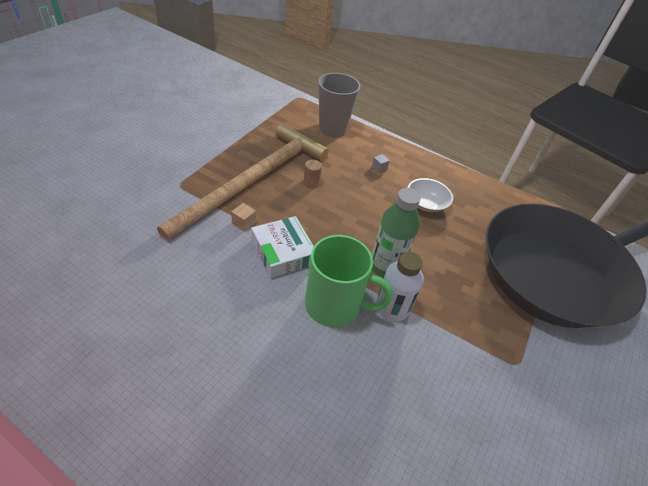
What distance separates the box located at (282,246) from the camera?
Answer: 65.7 cm
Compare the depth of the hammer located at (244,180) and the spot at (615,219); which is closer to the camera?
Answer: the hammer located at (244,180)
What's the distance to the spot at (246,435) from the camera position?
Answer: 50.3 cm
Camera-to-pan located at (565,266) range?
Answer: 72.8 cm
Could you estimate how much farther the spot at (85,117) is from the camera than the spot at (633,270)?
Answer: 16.9 cm
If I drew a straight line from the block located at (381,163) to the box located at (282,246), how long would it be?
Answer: 28.4 cm
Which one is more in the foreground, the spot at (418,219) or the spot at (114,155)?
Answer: the spot at (418,219)
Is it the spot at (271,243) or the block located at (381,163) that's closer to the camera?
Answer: the spot at (271,243)
